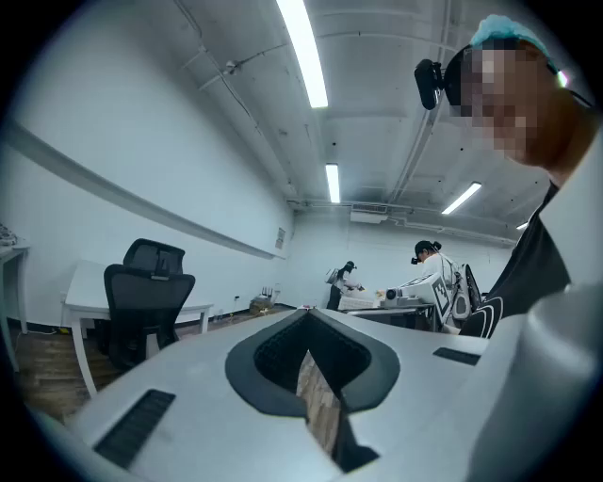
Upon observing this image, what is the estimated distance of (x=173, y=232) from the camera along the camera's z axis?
4.527 ft

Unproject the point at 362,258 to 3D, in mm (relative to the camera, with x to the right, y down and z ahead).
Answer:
(1541, 470, 3593)

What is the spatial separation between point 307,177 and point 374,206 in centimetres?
174.9

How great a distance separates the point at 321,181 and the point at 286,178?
813mm

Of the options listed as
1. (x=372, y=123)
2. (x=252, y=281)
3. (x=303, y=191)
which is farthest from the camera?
(x=303, y=191)

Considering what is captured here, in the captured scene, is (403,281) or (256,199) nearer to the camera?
(256,199)

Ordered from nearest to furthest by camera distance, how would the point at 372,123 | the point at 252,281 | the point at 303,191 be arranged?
the point at 372,123 → the point at 252,281 → the point at 303,191

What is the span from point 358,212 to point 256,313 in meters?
3.30

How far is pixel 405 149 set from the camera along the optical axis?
1.94 meters

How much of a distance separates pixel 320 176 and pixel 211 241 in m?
2.49

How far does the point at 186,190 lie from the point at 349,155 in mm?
2690

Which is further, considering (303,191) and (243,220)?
(303,191)

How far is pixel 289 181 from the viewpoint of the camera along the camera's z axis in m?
2.90

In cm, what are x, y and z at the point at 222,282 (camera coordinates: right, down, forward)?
(-137.7, 71.9, 217.6)

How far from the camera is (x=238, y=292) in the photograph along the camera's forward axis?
2541mm

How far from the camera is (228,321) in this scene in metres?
2.15

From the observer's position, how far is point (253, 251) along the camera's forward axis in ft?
9.40

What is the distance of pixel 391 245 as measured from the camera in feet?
11.37

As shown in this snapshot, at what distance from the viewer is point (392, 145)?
1.97m

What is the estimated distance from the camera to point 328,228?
4.04 m

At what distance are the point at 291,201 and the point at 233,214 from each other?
2.00 metres

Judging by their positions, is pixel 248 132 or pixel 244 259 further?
pixel 244 259

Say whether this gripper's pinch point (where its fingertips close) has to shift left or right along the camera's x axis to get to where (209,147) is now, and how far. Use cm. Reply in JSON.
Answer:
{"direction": "left", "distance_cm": 129.0}

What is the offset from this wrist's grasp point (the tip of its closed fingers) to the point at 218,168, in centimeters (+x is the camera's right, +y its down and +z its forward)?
(-124.2, -110.2, 162.6)

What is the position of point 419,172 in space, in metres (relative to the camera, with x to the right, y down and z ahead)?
(2.380, -1.403, 2.286)

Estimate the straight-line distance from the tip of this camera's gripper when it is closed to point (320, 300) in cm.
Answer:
381.5

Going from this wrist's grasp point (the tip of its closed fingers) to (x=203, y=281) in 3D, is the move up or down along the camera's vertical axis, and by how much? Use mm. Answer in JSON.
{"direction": "down", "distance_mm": 562}
